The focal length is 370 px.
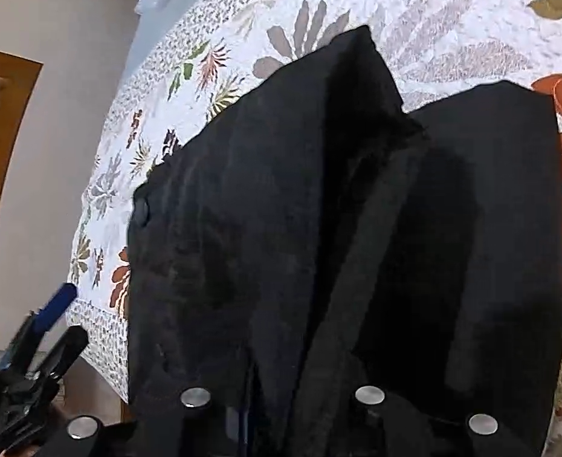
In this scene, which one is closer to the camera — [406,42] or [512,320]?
[512,320]

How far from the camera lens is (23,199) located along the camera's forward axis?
128.2 centimetres

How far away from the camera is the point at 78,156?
1.46m

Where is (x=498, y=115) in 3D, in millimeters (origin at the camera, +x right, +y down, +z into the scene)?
(94, -49, 135)

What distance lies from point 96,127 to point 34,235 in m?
0.57

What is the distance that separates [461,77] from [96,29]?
196.2 cm

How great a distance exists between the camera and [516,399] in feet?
0.36

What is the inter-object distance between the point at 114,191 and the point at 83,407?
3.655 feet

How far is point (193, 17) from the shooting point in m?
0.66

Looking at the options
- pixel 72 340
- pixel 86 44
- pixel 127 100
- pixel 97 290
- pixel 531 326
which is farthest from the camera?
pixel 86 44

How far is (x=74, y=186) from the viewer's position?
143.9cm

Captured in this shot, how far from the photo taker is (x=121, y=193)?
691mm

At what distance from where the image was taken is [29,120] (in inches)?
51.69

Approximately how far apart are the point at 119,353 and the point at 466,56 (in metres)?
0.58

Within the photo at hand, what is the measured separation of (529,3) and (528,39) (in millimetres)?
27

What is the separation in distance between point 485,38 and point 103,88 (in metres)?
1.80

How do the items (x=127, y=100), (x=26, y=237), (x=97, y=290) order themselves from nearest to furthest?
1. (x=97, y=290)
2. (x=127, y=100)
3. (x=26, y=237)

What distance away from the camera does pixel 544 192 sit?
0.403 ft

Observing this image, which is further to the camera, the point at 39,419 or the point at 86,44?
the point at 86,44

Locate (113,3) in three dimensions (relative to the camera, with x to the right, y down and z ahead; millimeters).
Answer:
(-917, -1234, 1605)

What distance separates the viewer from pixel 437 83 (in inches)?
7.95

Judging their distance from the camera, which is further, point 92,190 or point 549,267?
point 92,190

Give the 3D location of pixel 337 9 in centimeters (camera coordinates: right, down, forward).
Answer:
(5.4, -21.0, 30.9)
